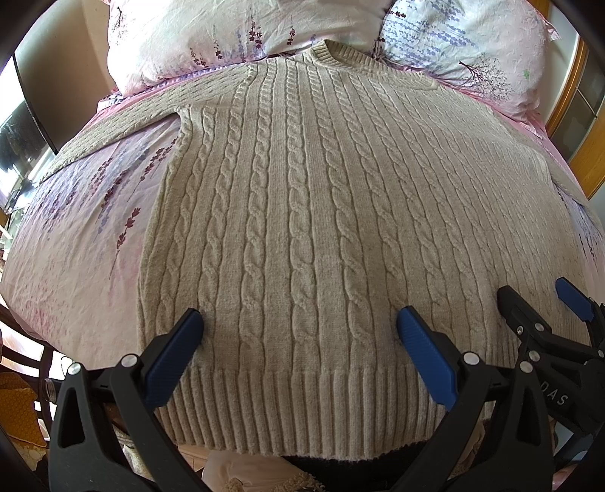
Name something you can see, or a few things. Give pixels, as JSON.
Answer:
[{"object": "pink floral sheet", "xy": [83, 235]}, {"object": "beige cable-knit sweater", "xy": [310, 212]}, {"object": "dark screen", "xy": [27, 125]}]

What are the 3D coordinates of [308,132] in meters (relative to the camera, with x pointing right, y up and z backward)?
(0.006, 0.095, -0.176)

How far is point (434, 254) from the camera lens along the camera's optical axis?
0.420 ft

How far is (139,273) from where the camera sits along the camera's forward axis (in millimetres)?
118

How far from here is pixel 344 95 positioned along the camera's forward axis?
22.1 cm

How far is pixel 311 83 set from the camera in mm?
235

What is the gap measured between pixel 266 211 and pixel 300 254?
0.035 m

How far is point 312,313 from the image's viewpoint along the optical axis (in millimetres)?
110

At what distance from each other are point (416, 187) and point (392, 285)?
8.2 centimetres

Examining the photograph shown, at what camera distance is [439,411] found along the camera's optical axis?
0.275 feet

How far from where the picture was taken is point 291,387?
9.6cm

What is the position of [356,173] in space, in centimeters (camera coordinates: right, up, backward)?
(3.9, 5.3, -15.5)

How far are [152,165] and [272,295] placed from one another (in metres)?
0.172

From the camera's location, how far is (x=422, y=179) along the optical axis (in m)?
0.158

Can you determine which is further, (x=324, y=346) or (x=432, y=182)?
(x=432, y=182)

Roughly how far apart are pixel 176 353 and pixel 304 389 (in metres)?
0.059

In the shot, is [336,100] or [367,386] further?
[336,100]

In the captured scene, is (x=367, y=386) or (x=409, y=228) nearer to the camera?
(x=367, y=386)
